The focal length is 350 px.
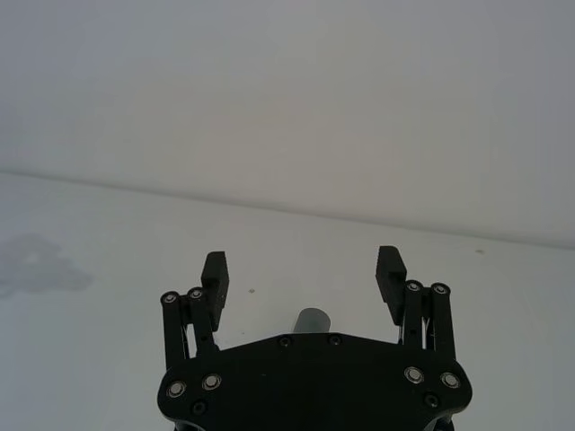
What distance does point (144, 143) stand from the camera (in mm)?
473

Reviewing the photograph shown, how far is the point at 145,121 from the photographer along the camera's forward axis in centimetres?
45.5

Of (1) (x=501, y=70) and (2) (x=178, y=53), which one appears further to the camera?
(2) (x=178, y=53)

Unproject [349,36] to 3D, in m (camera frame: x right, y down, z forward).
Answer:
(0.059, -0.175, 0.343)

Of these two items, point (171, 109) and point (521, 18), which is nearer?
point (521, 18)

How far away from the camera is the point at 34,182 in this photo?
0.511 meters

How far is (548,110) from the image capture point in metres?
0.332

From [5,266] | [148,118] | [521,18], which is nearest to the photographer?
[521,18]

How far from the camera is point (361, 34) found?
13.37 inches

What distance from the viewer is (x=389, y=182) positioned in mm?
418

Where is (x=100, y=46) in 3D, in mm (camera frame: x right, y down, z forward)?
(-225, -201, 416)

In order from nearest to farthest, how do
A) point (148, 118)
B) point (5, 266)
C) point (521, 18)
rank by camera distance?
point (521, 18), point (5, 266), point (148, 118)

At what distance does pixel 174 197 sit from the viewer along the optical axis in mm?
495

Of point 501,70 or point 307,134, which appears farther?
point 307,134

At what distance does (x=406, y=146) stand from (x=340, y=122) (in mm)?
78

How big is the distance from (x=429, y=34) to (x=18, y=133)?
0.558 meters

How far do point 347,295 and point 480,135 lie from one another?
21.4 cm

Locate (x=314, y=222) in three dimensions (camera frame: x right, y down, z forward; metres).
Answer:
(0.033, 0.009, 0.456)

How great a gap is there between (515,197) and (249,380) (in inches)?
15.63

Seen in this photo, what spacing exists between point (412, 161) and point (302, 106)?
0.454ft

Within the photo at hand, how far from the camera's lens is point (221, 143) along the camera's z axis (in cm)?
44.5

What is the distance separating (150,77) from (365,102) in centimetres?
25.6

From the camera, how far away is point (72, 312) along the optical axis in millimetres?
316
